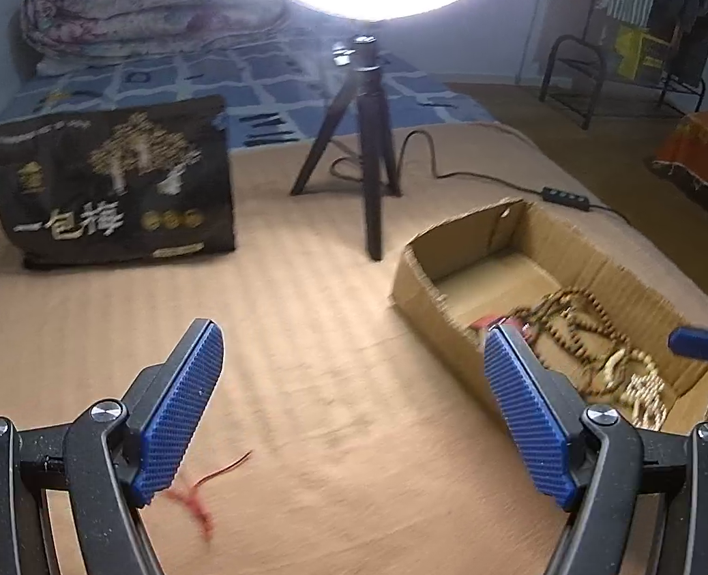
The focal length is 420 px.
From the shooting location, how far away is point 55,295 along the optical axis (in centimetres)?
31.4

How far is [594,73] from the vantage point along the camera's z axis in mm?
1484

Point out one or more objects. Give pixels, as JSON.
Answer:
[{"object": "red cord", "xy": [193, 500]}]

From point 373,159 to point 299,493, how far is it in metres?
0.28

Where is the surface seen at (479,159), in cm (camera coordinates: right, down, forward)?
(18.5, -18.2, 57.2)

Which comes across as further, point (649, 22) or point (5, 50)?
point (649, 22)

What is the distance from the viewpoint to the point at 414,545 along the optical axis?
0.722ft

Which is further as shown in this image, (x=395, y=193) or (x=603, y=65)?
(x=603, y=65)

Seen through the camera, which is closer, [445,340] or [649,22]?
[445,340]

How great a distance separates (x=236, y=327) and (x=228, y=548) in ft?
0.57

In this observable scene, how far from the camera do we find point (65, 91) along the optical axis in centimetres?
67.7

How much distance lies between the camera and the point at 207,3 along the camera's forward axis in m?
0.81

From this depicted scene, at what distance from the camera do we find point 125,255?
0.35 m

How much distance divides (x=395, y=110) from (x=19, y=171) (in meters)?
0.60

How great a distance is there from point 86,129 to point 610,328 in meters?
0.49

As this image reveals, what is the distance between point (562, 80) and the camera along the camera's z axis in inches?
77.82

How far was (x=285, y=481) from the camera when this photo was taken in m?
0.24

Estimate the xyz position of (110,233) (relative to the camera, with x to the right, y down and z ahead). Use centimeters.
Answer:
(-22.0, -4.1, 33.2)
